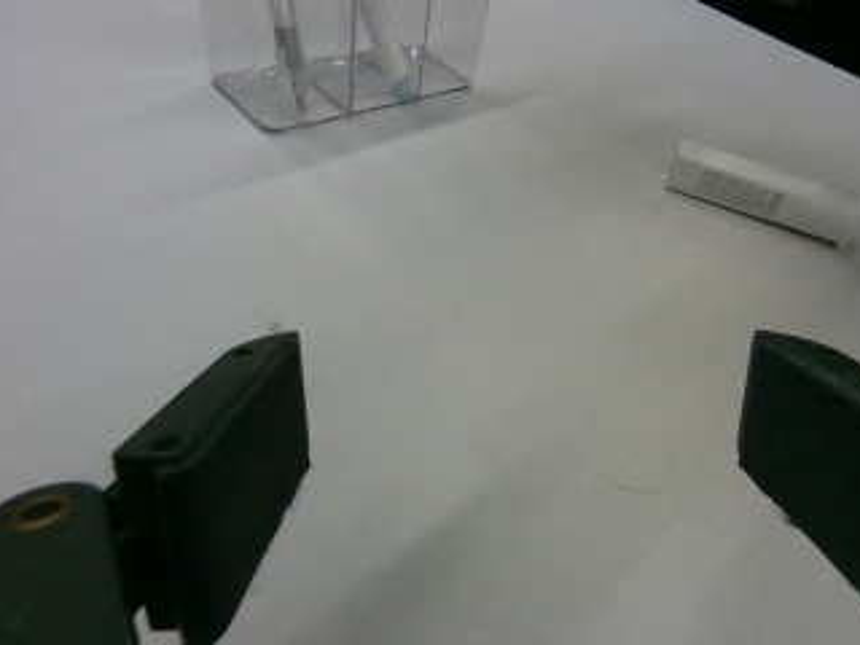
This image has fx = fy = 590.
**Question:** width of the white glue stick seen at (713, 176)?
(A) 22 mm
(B) 10 mm
**Answer:** A

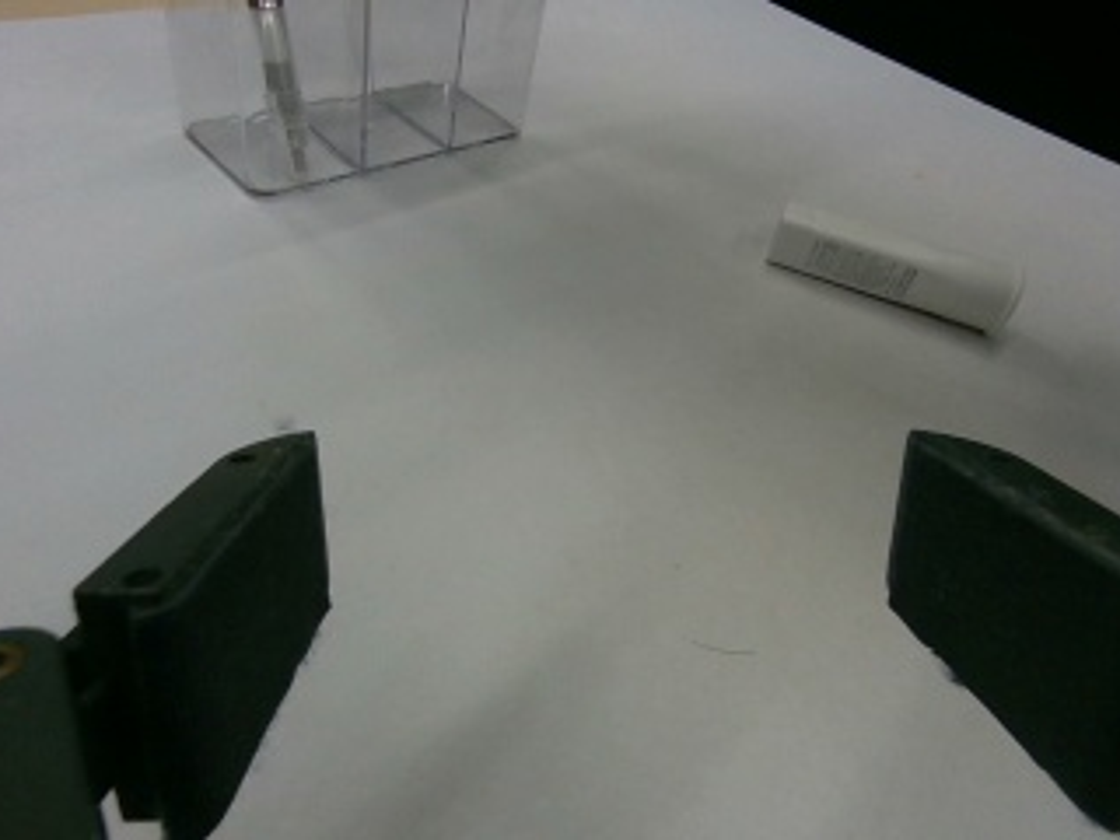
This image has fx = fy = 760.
**Question:** width of the white tube seen at (939, 281)?
(A) 10 mm
(B) 21 mm
**Answer:** B

